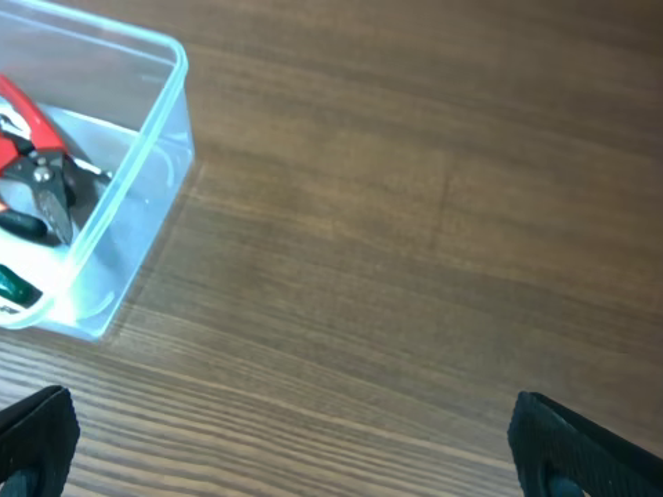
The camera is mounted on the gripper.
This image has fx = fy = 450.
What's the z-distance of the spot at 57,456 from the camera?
About 8.3 centimetres.
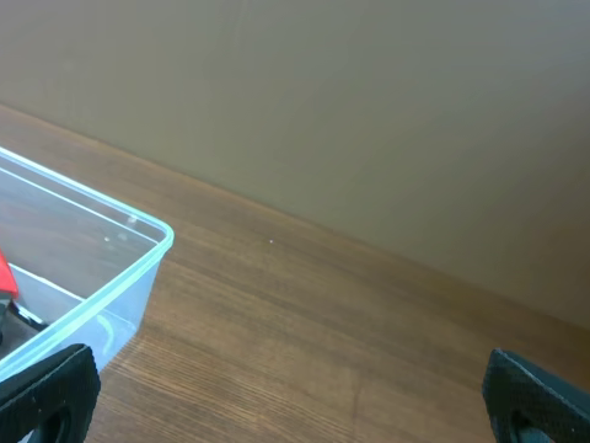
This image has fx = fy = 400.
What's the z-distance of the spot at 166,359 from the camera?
About 31.6 centimetres.
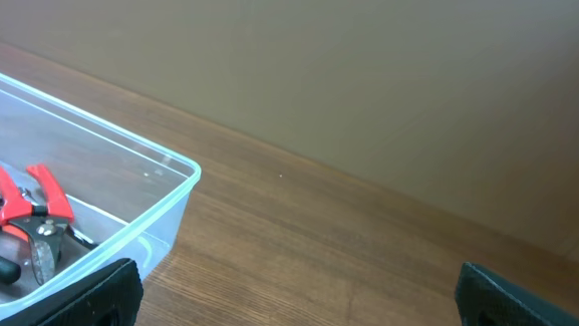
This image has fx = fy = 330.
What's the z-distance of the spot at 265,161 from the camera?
About 57.4 centimetres.
